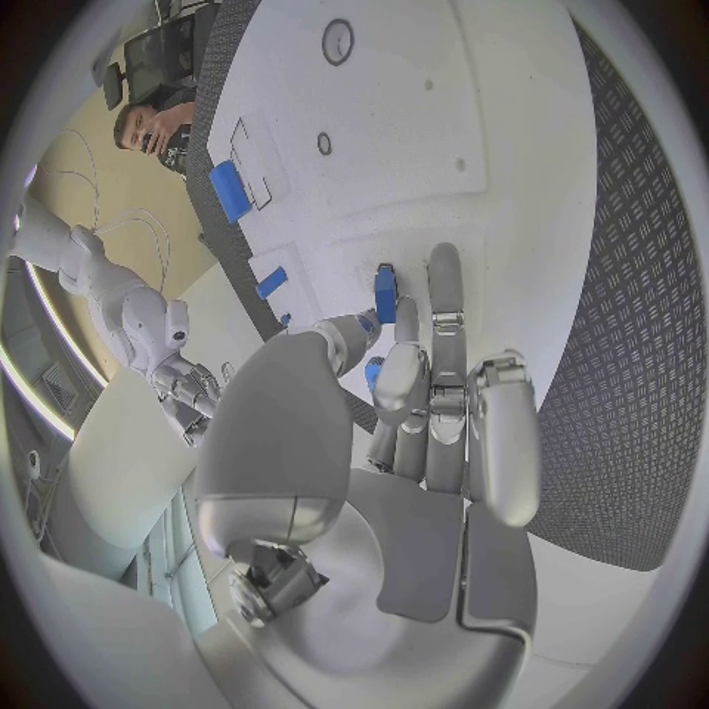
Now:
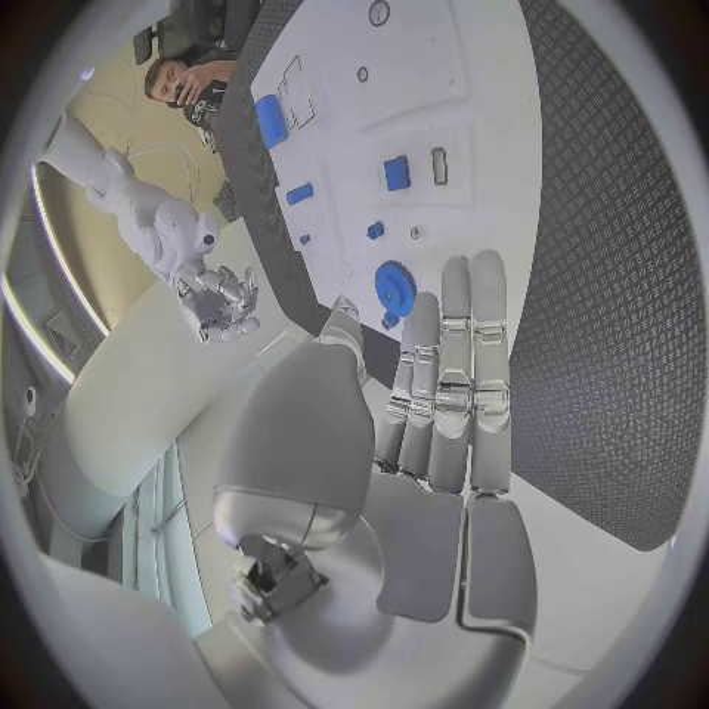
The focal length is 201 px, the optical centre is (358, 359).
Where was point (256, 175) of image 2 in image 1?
[229, 239]
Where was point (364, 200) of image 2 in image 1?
[345, 297]
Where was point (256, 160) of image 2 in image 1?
[226, 225]
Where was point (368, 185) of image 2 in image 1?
[348, 285]
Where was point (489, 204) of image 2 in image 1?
[503, 334]
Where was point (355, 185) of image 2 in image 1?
[333, 280]
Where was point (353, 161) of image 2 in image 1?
[327, 254]
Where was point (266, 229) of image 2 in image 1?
[248, 291]
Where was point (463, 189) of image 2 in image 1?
[470, 317]
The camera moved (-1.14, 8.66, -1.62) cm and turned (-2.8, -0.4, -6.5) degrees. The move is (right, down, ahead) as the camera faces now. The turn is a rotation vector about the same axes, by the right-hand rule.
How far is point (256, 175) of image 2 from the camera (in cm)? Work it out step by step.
Same point in image 1: (229, 239)
Lens distortion: too large to triangulate
Depth by eye ≈ 34.4 cm
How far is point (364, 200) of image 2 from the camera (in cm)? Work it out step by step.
Same point in image 1: (345, 297)
Lens distortion: too large to triangulate
Depth by eye ≈ 20.0 cm
